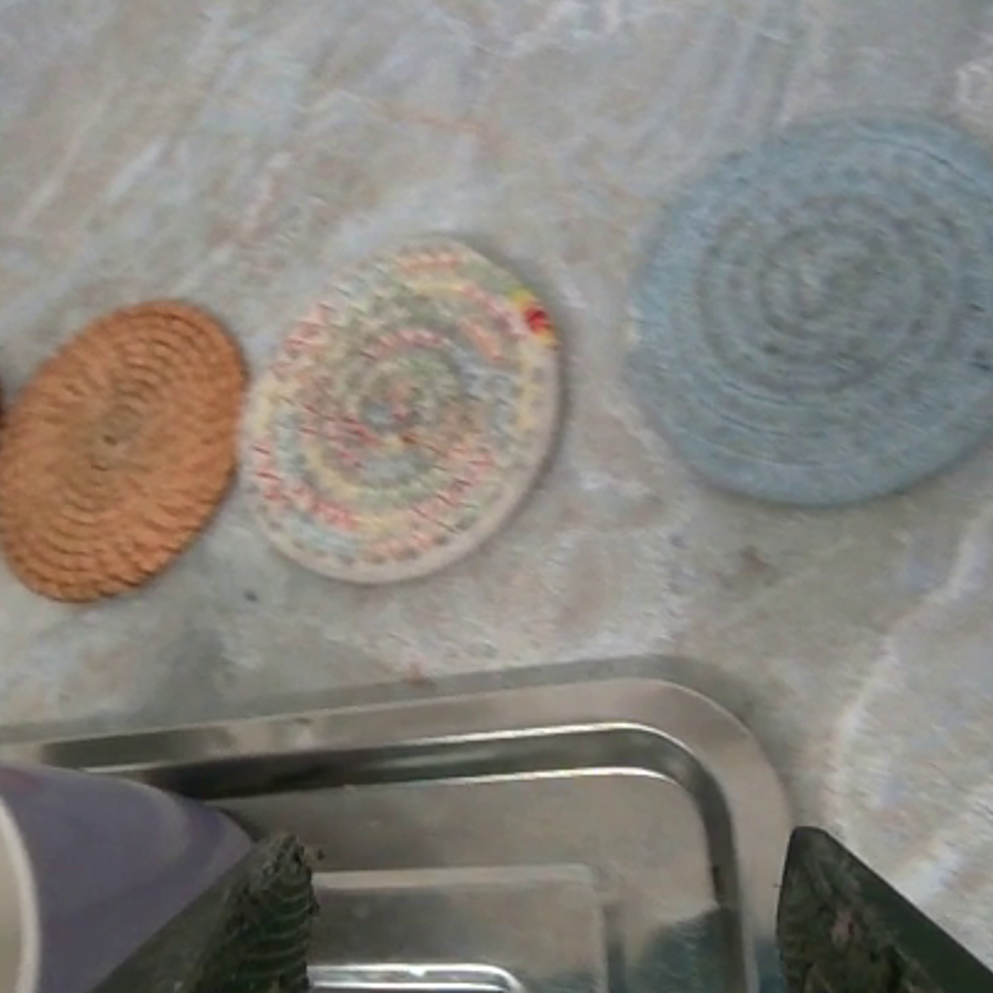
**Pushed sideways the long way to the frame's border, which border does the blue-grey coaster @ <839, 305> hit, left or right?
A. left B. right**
A

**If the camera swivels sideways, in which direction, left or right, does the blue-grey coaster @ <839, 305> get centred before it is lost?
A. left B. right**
B

